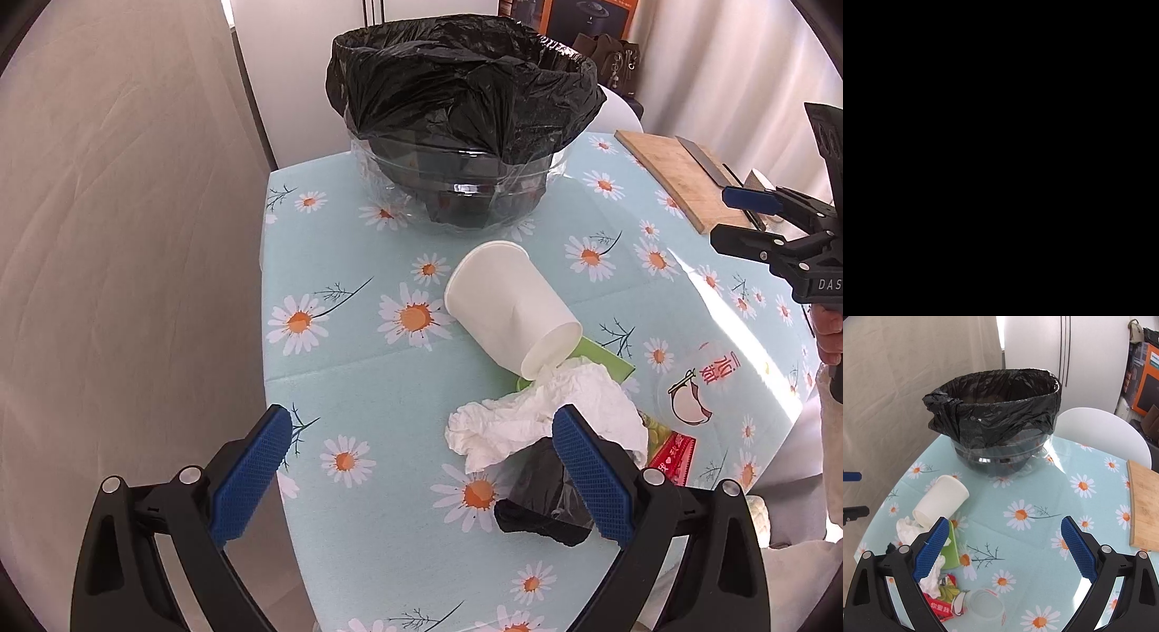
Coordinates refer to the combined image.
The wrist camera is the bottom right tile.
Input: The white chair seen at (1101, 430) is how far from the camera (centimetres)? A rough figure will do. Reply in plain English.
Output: Relative to the camera, the white chair seen at (1101, 430) sits at a depth of 40cm.
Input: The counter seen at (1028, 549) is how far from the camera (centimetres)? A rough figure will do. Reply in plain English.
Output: Relative to the camera, the counter seen at (1028, 549) sits at a depth of 23cm.
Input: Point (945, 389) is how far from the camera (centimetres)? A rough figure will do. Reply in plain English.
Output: Relative to the camera, point (945, 389) sits at a depth of 27cm.
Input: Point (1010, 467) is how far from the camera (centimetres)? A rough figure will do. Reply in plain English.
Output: Relative to the camera, point (1010, 467) sits at a depth of 29cm.
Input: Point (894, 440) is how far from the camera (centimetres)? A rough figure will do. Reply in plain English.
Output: Relative to the camera, point (894, 440) sits at a depth of 49cm.
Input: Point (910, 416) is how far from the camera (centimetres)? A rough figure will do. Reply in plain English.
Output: Relative to the camera, point (910, 416) sits at a depth of 52cm.
